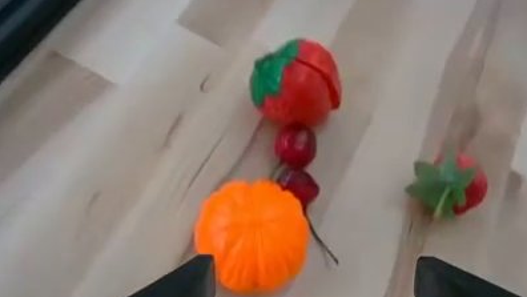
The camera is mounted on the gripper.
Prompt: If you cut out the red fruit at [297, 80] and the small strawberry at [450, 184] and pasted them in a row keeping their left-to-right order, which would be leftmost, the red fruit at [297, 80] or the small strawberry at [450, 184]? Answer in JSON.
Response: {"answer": "the red fruit"}

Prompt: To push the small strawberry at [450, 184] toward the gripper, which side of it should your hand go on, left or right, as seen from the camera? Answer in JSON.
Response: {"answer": "right"}

